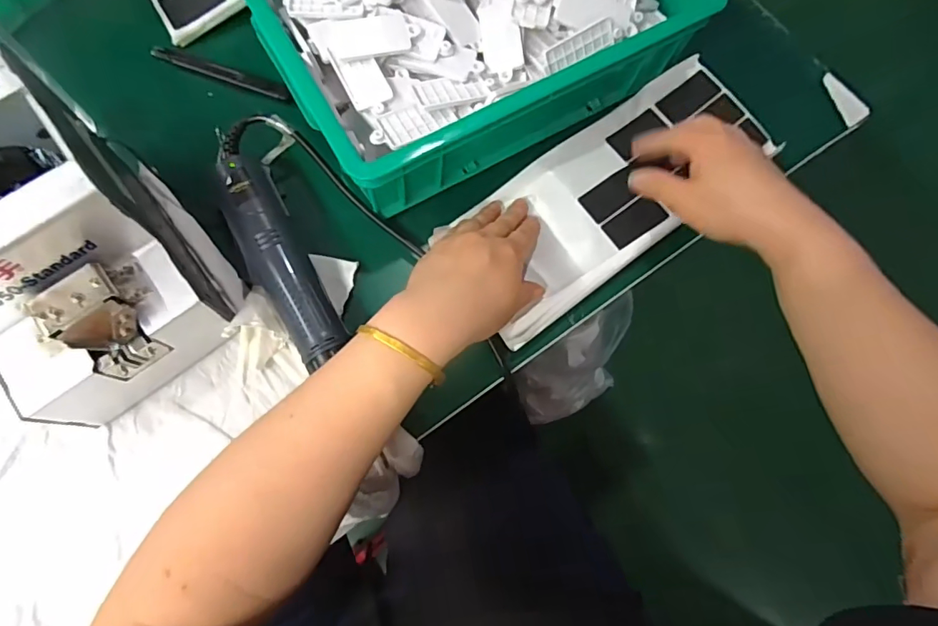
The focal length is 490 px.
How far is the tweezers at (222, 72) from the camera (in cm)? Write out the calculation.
Edges: (151, 50), (291, 97)
Real size across the view ≈ 13.7 cm
Size in the image = sqrt((291 - 151)^2 + (97 - 50)^2) = 148 px
Depth = focal length * real size / size in the image = 490 * 13.7 / 148 = 45.4 cm
